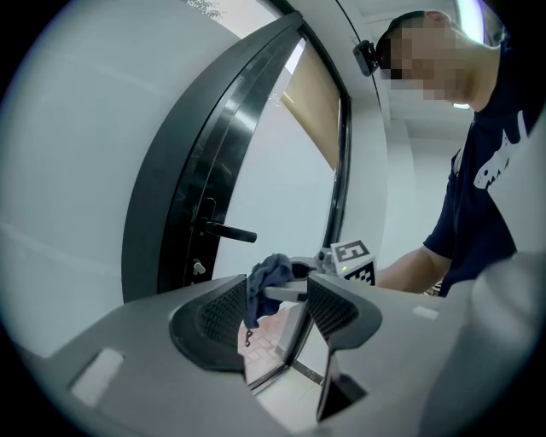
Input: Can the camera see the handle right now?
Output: Yep.
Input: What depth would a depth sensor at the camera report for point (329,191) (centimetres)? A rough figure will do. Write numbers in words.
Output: Seventy-three centimetres.
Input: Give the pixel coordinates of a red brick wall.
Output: Not in view.
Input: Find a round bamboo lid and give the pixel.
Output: No round bamboo lid in this image.
